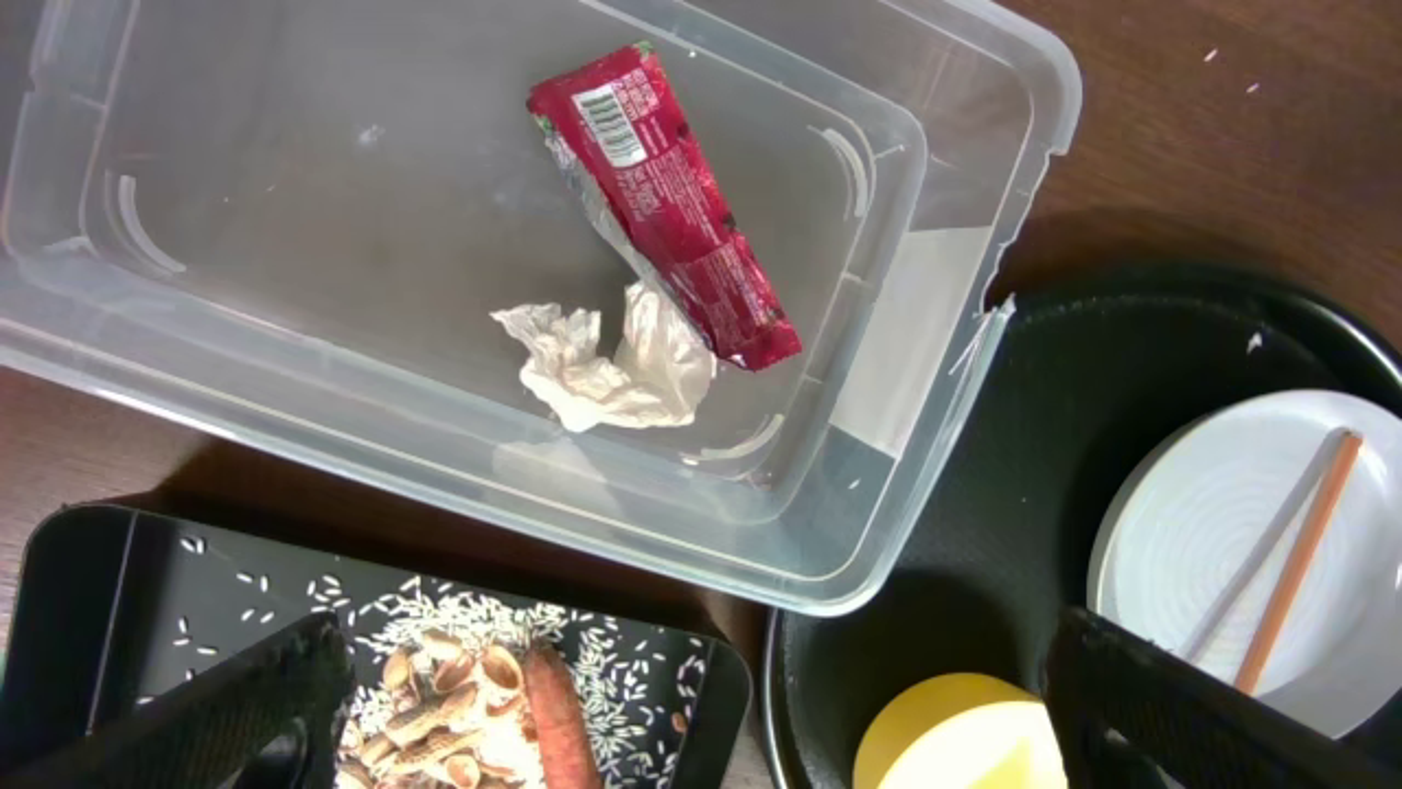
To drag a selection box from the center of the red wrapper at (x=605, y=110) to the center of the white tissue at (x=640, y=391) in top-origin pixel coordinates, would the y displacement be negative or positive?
positive
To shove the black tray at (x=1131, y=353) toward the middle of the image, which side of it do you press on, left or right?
right
